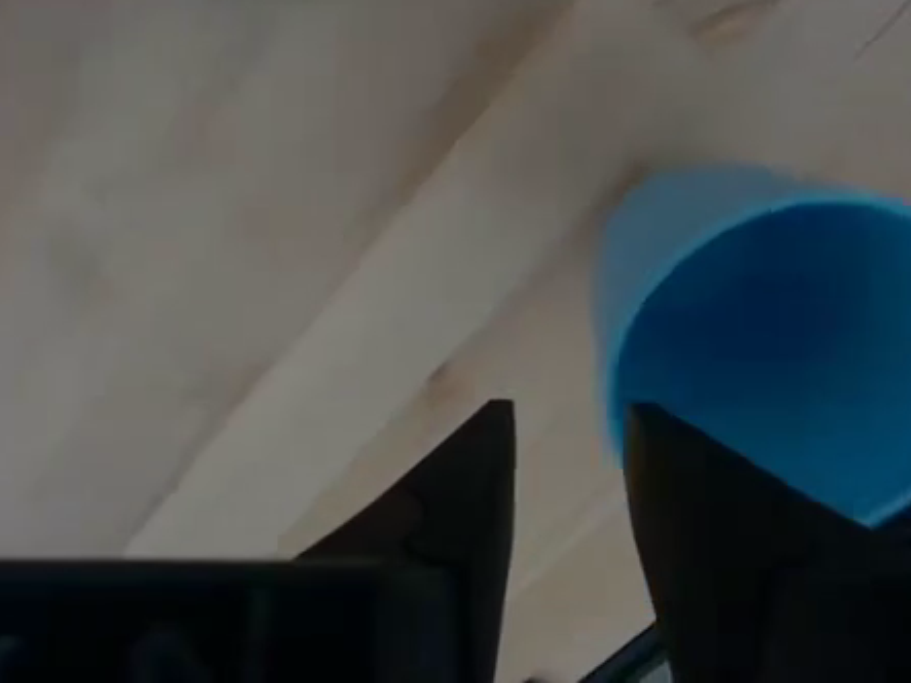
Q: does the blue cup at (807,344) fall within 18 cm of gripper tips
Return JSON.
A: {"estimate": true}
